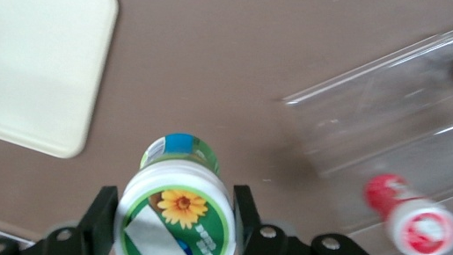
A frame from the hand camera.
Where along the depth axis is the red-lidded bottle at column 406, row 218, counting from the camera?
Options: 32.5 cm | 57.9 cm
32.5 cm
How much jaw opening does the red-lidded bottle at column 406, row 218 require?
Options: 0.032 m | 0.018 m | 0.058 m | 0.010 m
0.058 m
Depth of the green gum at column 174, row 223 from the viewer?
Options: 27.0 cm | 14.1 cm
14.1 cm
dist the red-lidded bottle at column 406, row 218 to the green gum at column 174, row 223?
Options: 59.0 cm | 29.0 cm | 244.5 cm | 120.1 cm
29.0 cm
